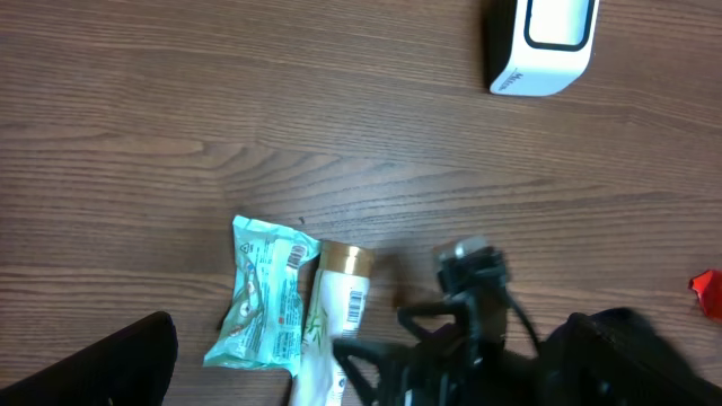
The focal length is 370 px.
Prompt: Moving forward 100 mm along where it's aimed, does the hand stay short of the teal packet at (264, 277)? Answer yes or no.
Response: yes

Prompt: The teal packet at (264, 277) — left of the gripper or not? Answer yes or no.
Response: yes

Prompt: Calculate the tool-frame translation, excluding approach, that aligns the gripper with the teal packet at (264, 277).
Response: 84 mm left / 121 mm down

